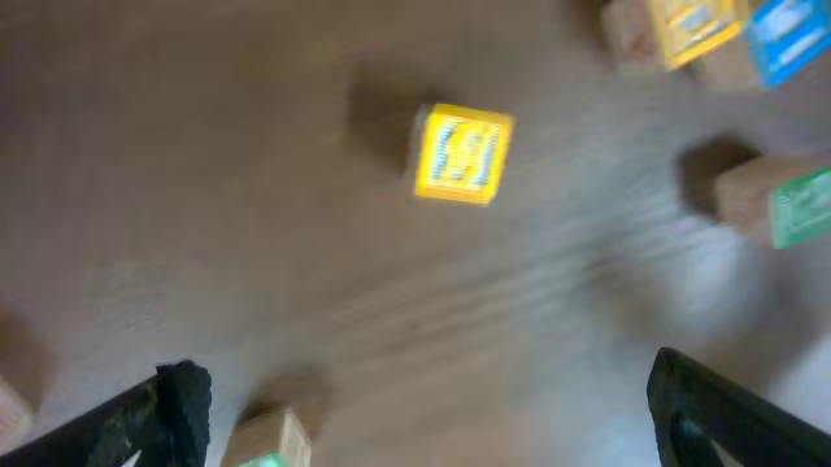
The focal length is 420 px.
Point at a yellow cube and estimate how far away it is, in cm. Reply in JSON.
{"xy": [465, 138], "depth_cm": 15.1}
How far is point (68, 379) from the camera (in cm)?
18.8
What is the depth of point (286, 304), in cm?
19.3
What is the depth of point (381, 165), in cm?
18.0
